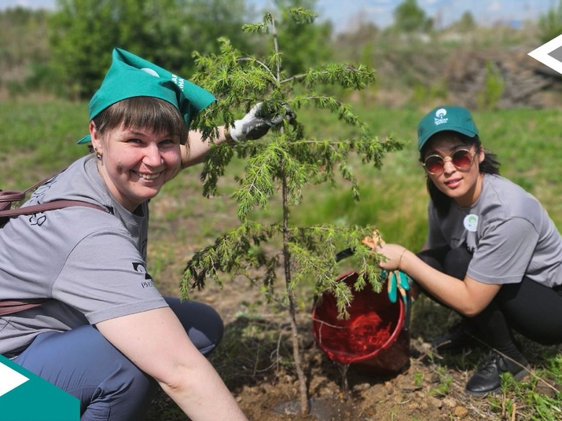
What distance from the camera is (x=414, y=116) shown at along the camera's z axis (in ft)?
32.6

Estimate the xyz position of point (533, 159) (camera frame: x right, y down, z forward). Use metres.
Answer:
(3.09, -0.63, 6.71)

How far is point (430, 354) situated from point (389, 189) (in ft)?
7.67

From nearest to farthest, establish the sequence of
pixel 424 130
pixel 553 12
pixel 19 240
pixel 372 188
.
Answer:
1. pixel 19 240
2. pixel 424 130
3. pixel 372 188
4. pixel 553 12

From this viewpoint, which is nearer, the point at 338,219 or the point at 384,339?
the point at 384,339

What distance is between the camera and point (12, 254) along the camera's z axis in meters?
1.80

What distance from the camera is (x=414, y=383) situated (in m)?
2.55

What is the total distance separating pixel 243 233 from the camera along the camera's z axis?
7.01ft

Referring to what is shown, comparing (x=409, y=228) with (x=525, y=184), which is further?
(x=525, y=184)

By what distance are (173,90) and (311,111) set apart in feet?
27.2

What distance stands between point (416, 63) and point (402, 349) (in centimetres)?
1707

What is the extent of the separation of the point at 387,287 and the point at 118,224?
1499 mm

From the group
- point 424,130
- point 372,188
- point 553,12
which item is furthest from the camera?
point 553,12

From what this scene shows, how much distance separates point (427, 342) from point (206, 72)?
6.02 ft

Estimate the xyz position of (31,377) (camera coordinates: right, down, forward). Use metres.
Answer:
(-0.79, 0.53, 1.73)

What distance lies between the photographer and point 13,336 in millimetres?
1873

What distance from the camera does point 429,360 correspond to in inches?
109

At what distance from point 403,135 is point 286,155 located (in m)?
6.81

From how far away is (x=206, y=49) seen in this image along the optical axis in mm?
14180

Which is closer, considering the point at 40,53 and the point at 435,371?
the point at 435,371

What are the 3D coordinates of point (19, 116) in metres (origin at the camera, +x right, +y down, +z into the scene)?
(-4.12, -1.48, 8.64)

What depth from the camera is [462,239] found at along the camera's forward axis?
2.54m

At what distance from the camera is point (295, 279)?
204 centimetres
